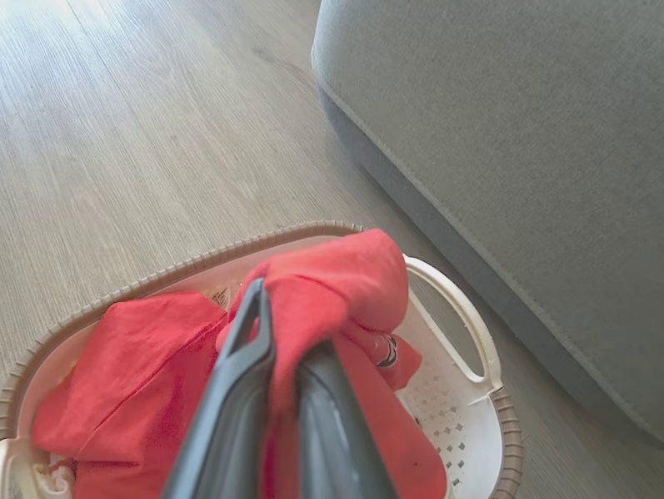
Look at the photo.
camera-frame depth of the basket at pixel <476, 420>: 301 mm
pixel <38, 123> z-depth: 503 mm
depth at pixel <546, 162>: 316 mm
